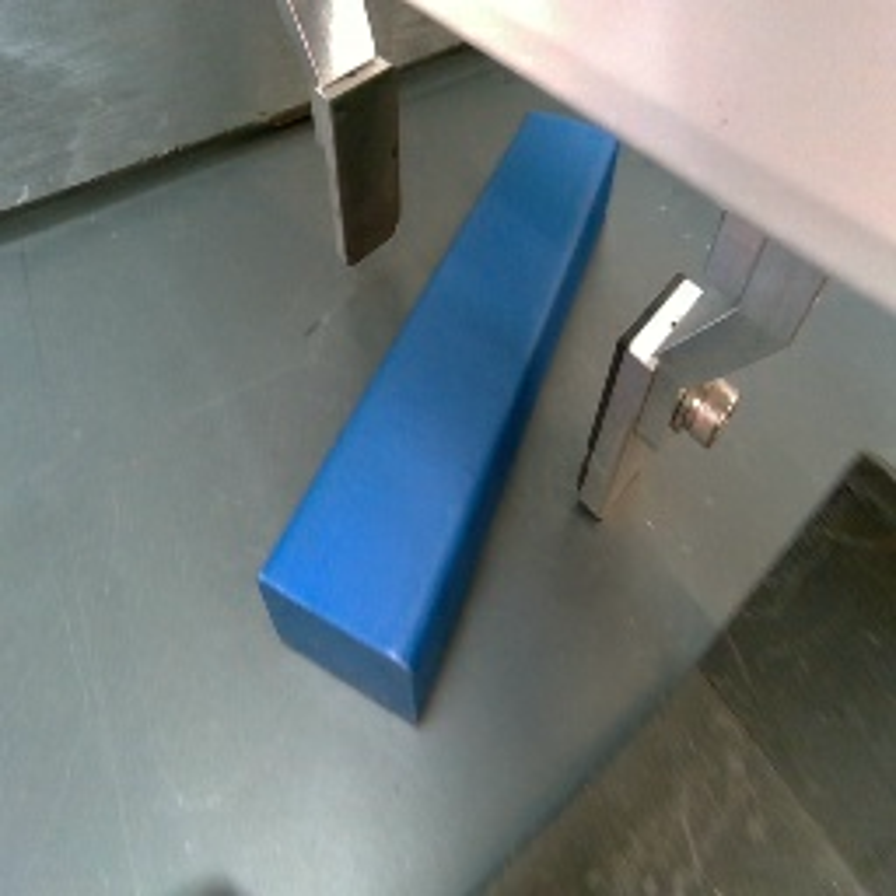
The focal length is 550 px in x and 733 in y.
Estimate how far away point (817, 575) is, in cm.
9.2
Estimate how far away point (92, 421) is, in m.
0.147
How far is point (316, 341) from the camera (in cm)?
16.1
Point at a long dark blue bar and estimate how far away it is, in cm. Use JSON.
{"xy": [369, 575], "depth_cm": 9.9}
